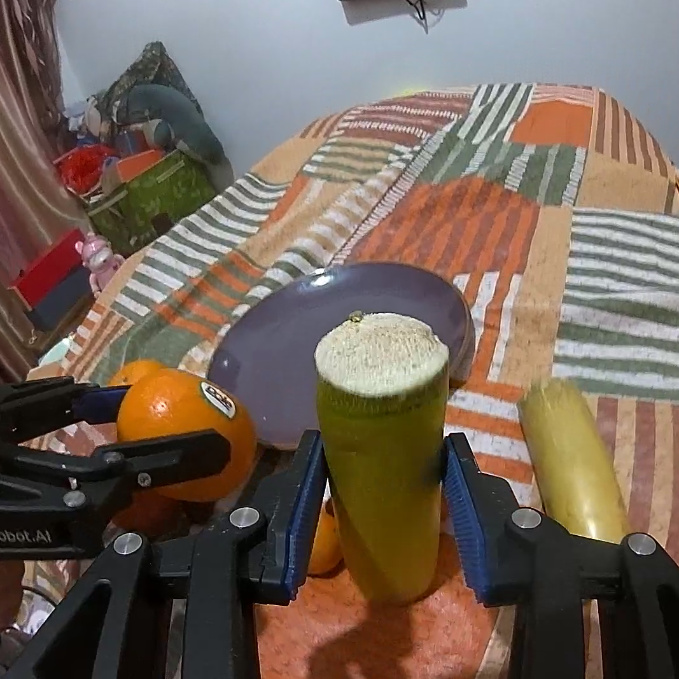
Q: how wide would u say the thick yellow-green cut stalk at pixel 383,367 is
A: 31 mm
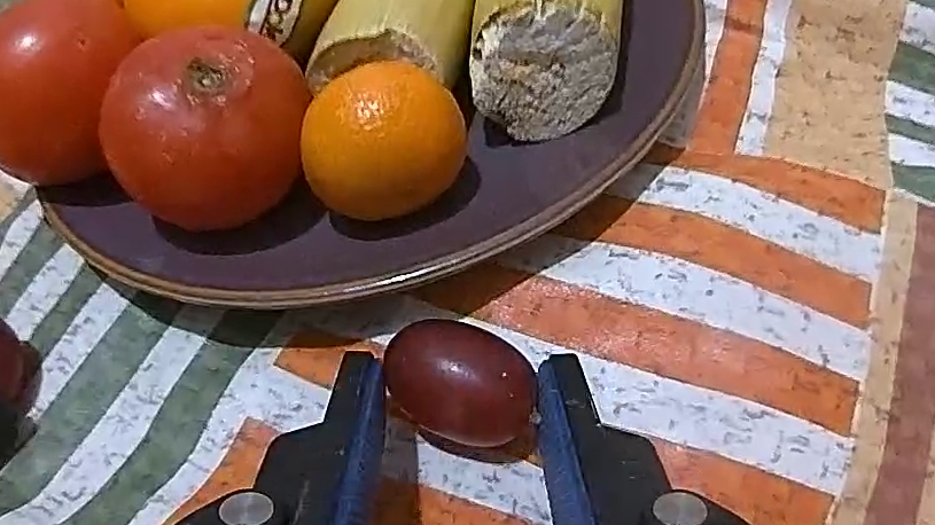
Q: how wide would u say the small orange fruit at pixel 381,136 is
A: 34 mm
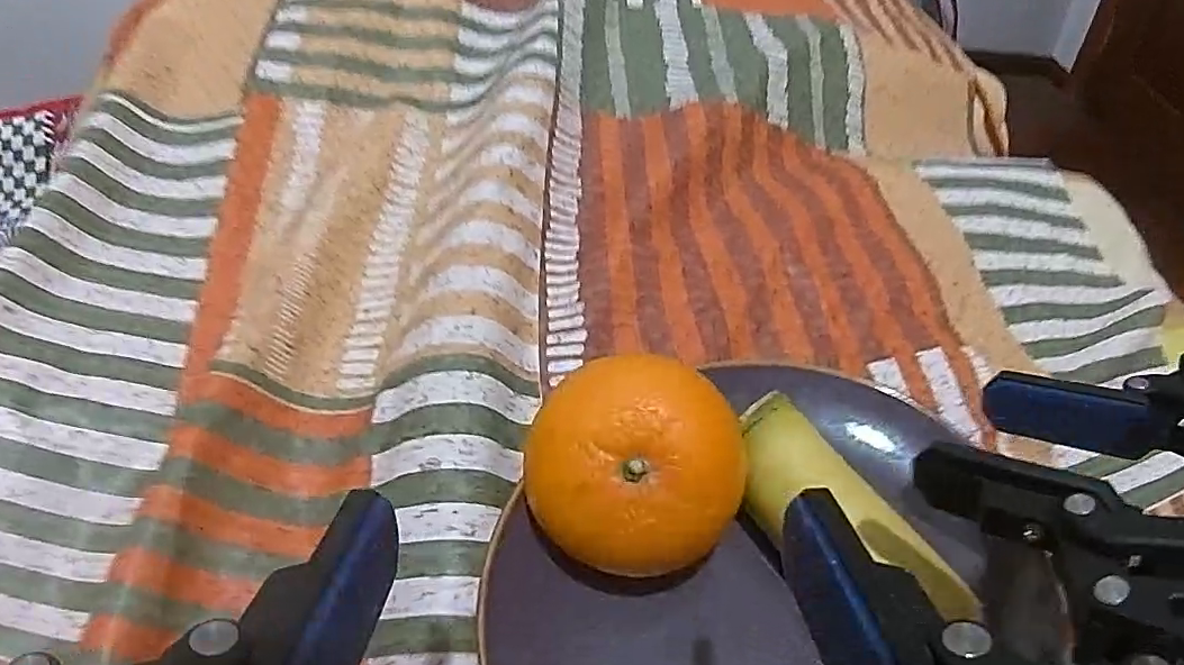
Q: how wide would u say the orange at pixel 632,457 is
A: 66 mm
